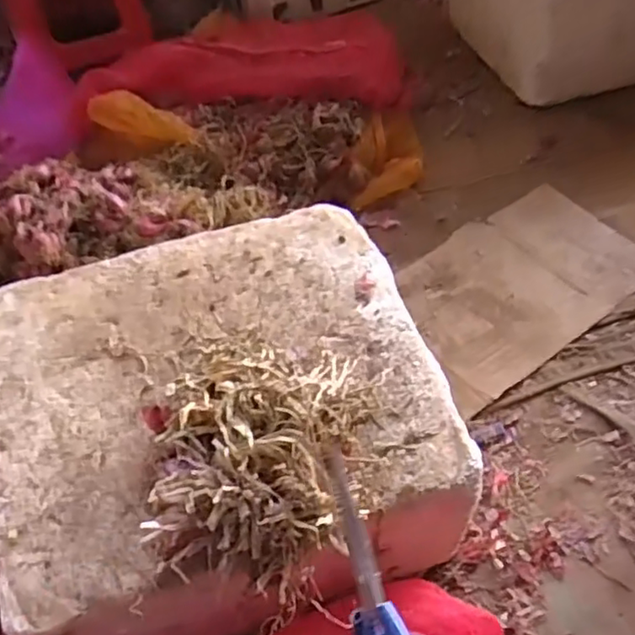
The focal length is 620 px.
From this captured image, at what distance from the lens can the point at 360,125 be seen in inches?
49.71

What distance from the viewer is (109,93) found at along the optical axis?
48.64 inches

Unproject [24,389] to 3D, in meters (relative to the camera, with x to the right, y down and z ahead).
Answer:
(-0.290, 0.074, 0.631)

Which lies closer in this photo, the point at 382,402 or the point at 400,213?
the point at 382,402

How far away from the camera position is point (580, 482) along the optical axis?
2.720ft

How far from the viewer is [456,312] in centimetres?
104.8

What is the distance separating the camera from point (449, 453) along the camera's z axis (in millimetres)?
565

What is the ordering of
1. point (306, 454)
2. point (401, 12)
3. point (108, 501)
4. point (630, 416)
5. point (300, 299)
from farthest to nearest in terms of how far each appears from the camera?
point (401, 12)
point (630, 416)
point (300, 299)
point (108, 501)
point (306, 454)

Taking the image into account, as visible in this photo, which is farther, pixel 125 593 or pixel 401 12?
pixel 401 12

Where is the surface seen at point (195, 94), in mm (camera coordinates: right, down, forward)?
(-238, -434, 1310)

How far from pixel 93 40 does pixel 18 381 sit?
3.735 feet

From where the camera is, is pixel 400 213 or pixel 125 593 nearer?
pixel 125 593

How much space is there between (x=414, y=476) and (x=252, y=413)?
0.17 metres

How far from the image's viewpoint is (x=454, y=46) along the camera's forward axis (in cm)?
161.0

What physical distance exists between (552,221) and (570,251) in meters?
0.08

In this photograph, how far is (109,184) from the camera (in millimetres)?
958

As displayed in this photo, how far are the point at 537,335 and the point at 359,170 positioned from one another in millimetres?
483

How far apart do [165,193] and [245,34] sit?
0.65m

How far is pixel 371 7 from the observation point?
5.795 ft

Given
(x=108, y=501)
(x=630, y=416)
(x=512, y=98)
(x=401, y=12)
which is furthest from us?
(x=401, y=12)

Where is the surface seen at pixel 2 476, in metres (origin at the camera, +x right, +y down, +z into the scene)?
(-0.289, 0.148, 0.577)

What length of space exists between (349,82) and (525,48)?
39.1 centimetres

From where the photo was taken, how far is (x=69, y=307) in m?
0.69
